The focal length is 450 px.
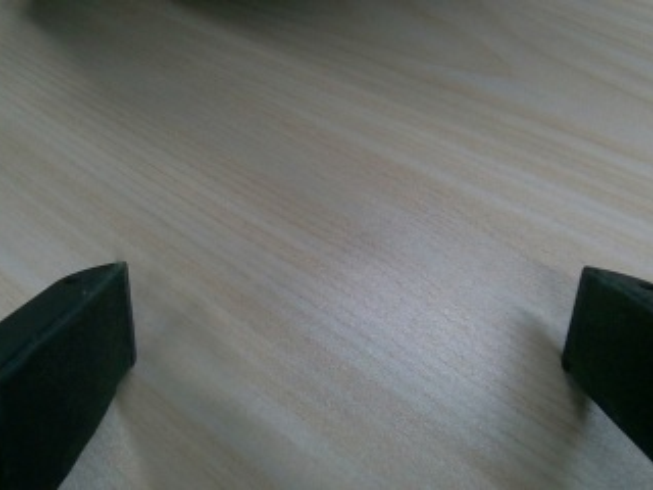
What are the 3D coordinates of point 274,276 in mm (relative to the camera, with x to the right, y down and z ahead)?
(-13, 8, 109)

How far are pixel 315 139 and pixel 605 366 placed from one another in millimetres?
87

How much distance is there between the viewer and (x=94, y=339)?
0.069 m

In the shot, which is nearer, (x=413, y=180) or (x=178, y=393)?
(x=178, y=393)

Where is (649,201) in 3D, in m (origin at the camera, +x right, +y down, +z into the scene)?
(0.087, -0.012, 0.123)

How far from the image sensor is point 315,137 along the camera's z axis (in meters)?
0.128

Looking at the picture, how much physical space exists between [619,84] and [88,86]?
0.164 meters

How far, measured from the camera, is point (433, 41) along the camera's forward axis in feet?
0.482

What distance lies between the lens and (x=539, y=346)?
10.5 cm

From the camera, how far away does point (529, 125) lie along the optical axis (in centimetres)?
13.3

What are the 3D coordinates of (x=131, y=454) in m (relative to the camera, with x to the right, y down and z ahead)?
(-0.041, 0.044, 0.090)

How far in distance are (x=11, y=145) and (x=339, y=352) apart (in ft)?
0.358

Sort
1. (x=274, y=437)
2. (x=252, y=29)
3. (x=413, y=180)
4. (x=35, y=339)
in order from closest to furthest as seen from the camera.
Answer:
(x=35, y=339) → (x=274, y=437) → (x=413, y=180) → (x=252, y=29)

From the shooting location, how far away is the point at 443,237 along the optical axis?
11.5 centimetres

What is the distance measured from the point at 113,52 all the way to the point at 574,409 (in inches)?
6.40

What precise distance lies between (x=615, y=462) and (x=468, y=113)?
95 mm

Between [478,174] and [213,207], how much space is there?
73mm

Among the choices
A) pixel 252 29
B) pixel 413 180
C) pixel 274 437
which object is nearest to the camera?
pixel 274 437

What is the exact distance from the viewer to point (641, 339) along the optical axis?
71 millimetres

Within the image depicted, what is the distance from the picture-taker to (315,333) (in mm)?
103

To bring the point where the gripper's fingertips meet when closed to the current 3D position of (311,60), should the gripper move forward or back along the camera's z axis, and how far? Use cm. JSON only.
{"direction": "forward", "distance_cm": 2.8}

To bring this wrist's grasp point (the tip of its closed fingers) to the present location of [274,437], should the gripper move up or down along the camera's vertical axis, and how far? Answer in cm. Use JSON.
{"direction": "down", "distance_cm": 3.4}

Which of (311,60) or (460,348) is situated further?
(311,60)

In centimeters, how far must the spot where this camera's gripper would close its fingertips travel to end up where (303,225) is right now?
1.5

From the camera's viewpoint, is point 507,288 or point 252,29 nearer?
point 507,288

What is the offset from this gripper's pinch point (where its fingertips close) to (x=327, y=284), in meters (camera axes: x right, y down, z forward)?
(-0.003, 0.003, -0.004)

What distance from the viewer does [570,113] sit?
0.445 feet
